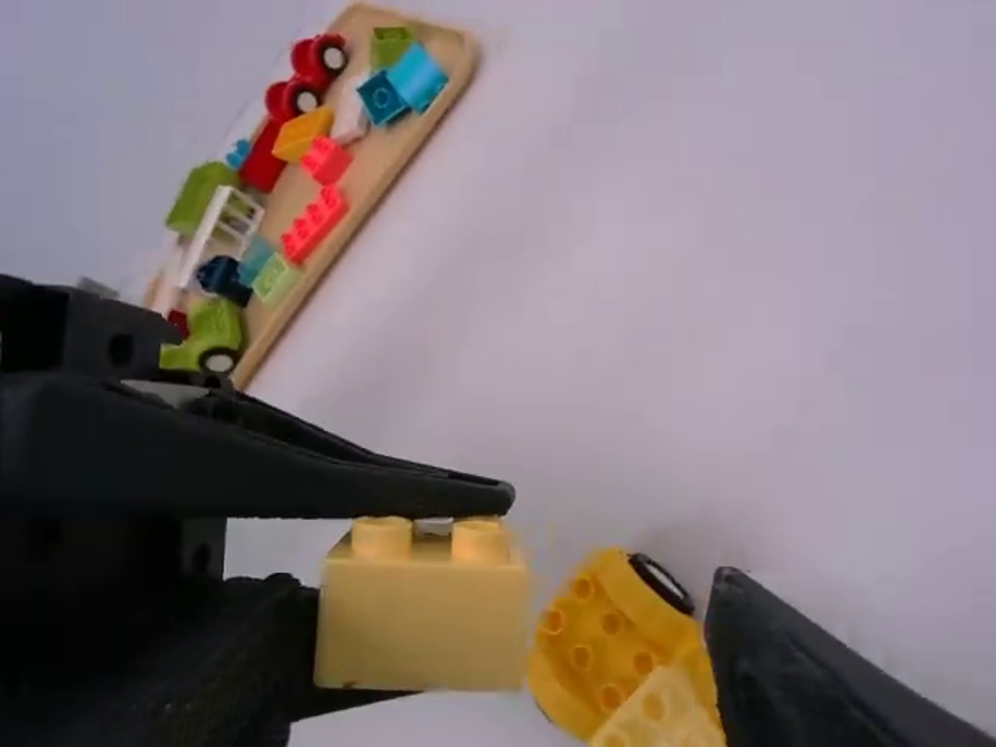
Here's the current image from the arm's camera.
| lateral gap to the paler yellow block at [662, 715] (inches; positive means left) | -2 |
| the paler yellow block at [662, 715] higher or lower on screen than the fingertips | lower |
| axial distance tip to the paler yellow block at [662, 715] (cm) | 4 |
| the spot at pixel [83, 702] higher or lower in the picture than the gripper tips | lower |
